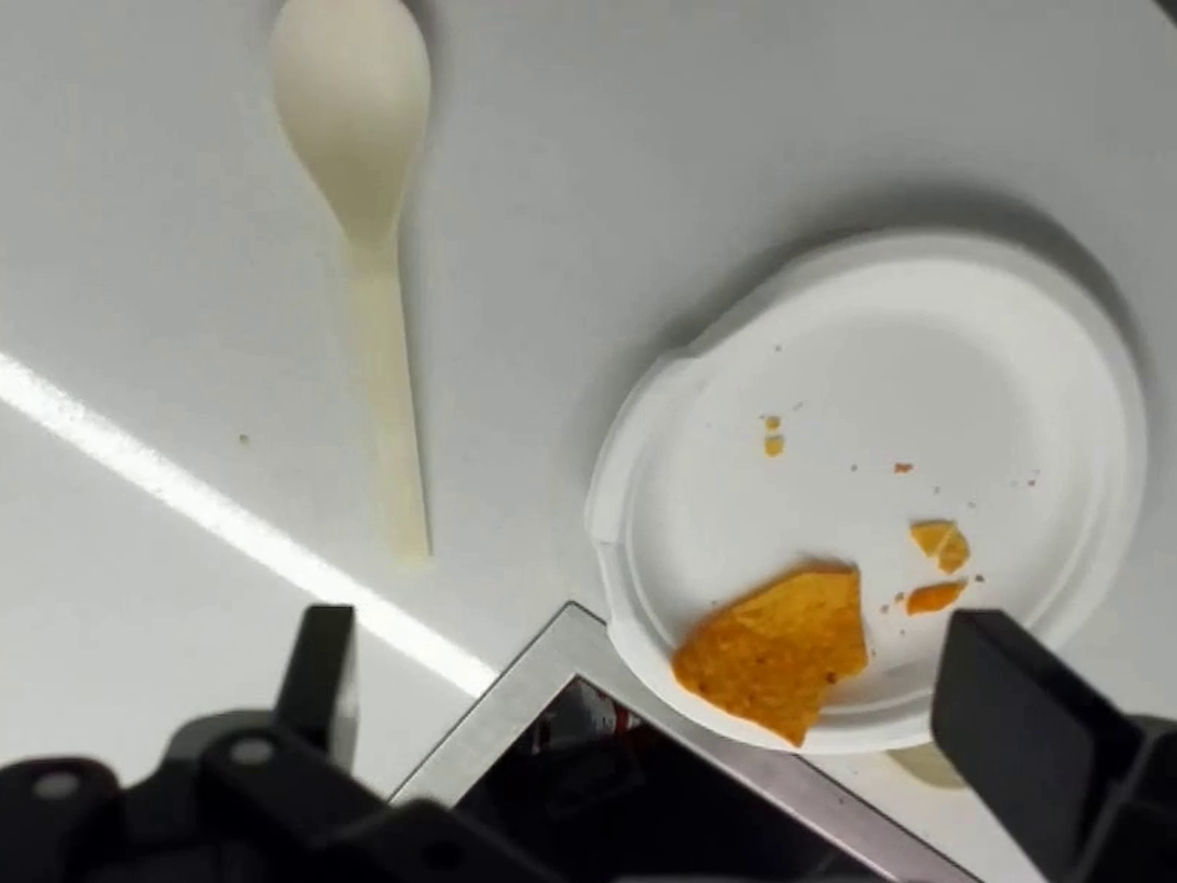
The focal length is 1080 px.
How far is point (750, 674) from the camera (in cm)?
31.1
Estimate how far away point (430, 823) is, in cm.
9.5
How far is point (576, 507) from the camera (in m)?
0.297
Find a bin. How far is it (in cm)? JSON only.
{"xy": [513, 706], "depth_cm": 32.2}
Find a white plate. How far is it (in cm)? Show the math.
Pixel: (904, 366)
Edges: (631, 668), (1111, 319)
Span in pixels = sqrt((1111 - 631)**2 + (668 - 319)**2) = 593 px
Real span ~ 15.2 cm
Depth = focal length * real span / span in pixels = 1080 * 15.2 / 593 = 27.7 cm
